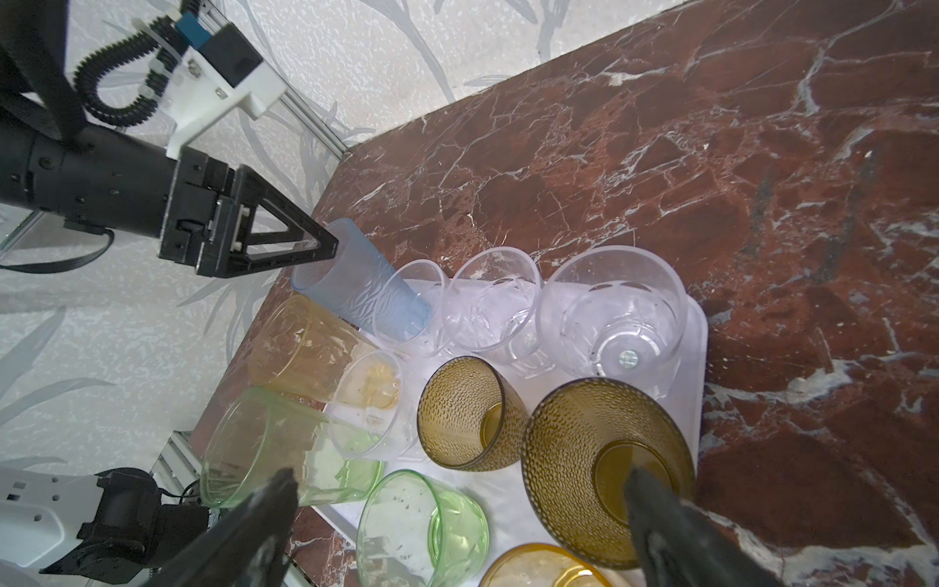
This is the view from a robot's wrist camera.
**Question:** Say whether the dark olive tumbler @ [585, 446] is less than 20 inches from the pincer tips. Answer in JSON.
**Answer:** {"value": true}

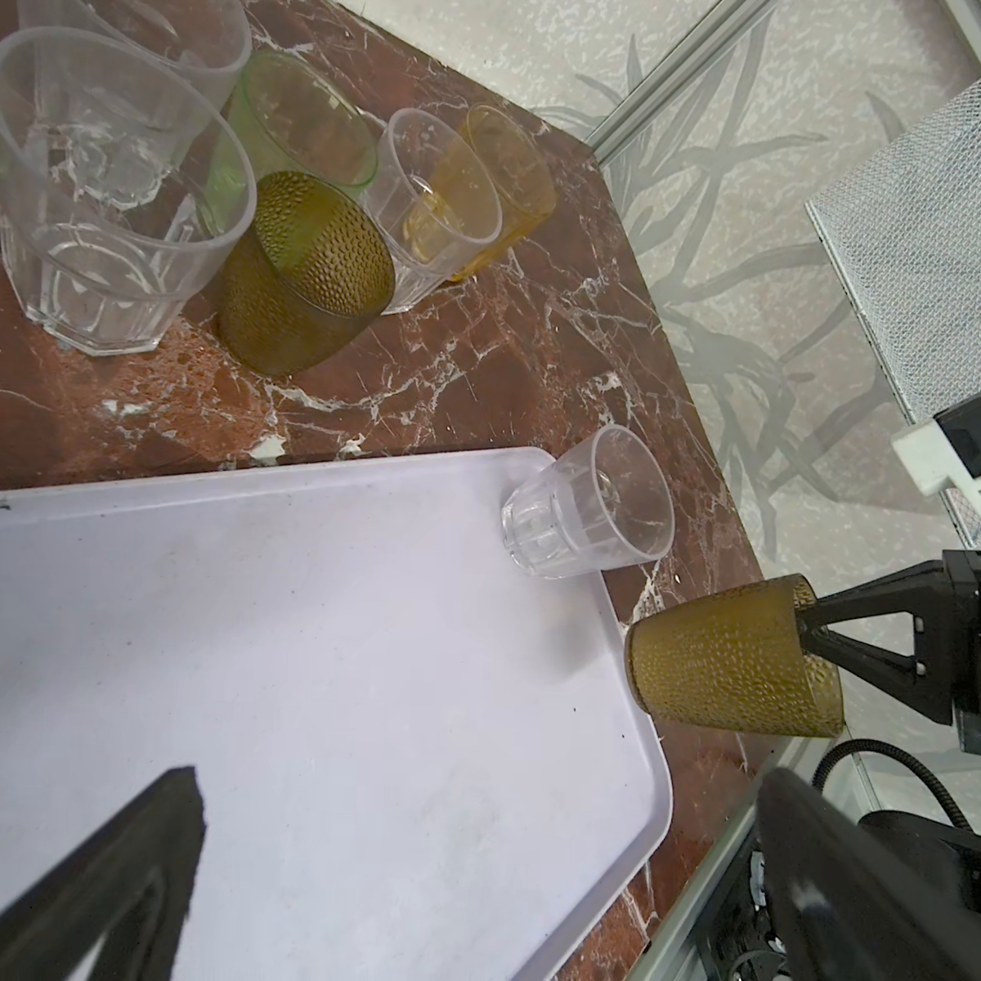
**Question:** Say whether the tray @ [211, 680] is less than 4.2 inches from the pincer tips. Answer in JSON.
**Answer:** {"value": false}

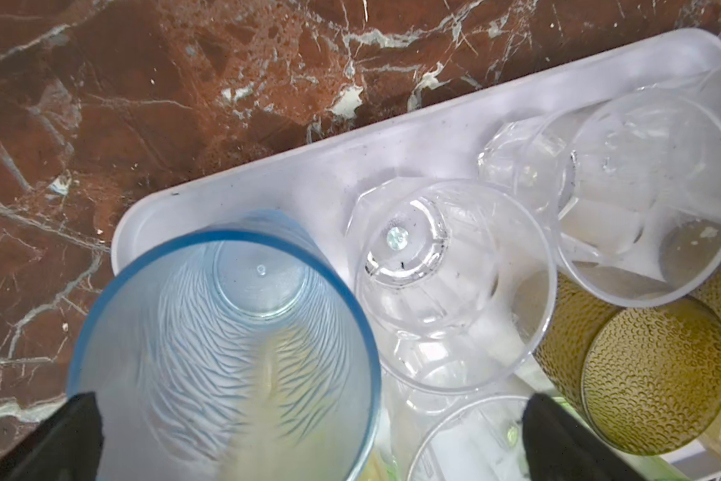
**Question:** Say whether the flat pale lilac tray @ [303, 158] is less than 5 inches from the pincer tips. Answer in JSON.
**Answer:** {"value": false}

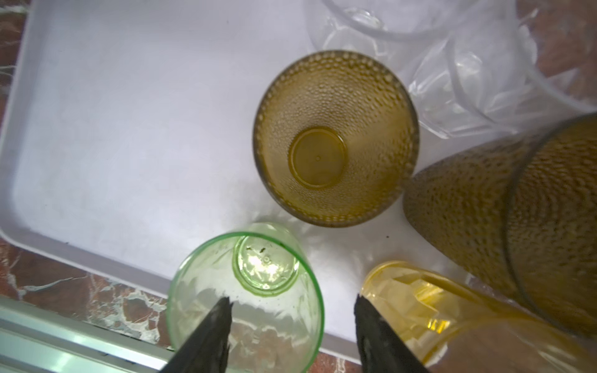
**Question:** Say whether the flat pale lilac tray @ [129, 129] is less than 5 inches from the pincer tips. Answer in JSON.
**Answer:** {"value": false}

